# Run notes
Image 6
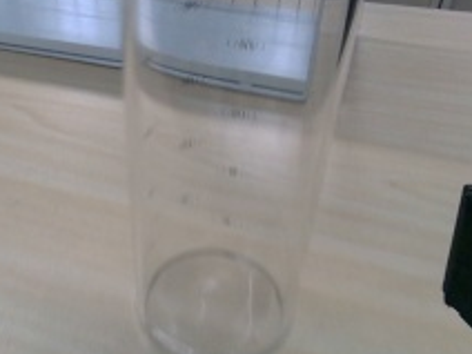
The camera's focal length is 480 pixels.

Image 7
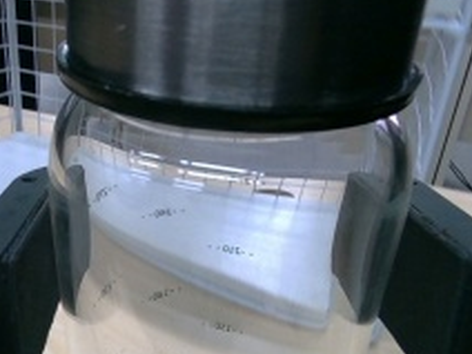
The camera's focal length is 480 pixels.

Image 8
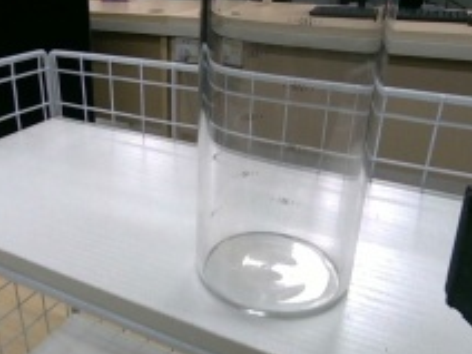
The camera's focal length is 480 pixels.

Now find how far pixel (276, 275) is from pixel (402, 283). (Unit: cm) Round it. 6 cm
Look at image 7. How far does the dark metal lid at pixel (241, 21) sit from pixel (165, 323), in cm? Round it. 5 cm
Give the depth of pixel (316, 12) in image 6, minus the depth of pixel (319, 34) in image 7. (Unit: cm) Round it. 4 cm
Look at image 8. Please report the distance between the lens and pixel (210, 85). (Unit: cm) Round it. 16 cm
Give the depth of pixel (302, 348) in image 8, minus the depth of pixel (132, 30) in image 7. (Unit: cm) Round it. 10 cm
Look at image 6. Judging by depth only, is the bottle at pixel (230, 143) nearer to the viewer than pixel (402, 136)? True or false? true
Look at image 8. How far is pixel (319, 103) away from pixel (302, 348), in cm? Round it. 8 cm
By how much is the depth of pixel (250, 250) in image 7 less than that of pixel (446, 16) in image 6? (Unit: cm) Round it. 44 cm
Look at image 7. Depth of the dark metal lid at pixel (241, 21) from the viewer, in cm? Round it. 6 cm
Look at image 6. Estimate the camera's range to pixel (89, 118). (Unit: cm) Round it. 30 cm
